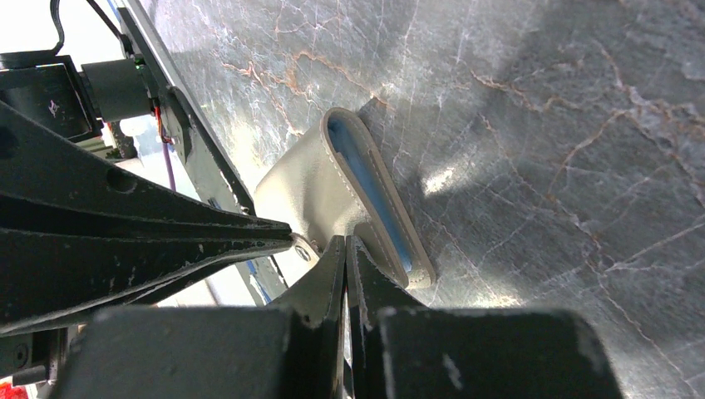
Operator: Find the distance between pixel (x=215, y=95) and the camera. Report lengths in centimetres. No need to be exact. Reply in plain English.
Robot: The z-distance from the camera to pixel (x=215, y=95) is 27 centimetres.
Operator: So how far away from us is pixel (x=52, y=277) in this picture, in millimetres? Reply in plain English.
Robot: Seen from the camera, pixel (x=52, y=277) lies at a depth of 83 millimetres.
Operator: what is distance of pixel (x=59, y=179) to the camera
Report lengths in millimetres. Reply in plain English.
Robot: The estimated depth of pixel (x=59, y=179) from the camera is 89 millimetres.
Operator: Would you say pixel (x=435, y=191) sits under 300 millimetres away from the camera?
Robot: yes
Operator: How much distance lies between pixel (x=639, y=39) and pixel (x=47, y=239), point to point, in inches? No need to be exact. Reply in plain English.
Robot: A straight line from pixel (x=639, y=39) to pixel (x=47, y=239) would be 5 inches long.
